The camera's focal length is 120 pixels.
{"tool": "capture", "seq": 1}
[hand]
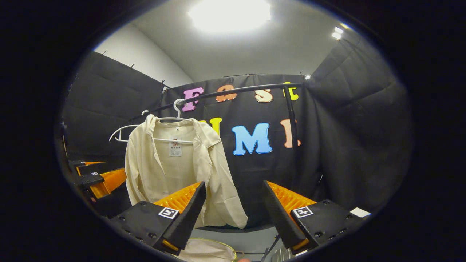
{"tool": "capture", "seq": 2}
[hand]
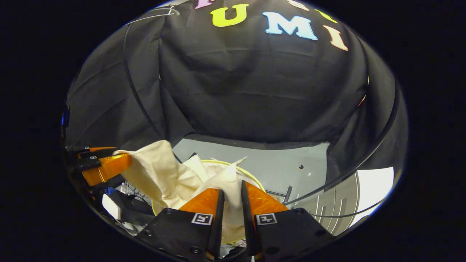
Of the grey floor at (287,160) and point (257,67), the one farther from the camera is the grey floor at (287,160).
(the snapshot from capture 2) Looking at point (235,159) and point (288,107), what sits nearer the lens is point (288,107).
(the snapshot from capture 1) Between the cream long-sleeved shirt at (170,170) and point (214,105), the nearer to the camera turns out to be the cream long-sleeved shirt at (170,170).
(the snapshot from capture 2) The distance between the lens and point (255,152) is 100.5 centimeters.
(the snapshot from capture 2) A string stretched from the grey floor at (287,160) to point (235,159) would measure 44.9 centimeters.
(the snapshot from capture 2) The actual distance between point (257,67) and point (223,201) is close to 76.2 centimeters.
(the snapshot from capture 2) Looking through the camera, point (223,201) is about 10.7 centimeters away.
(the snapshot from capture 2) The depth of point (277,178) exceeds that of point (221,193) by 67.3 centimeters.
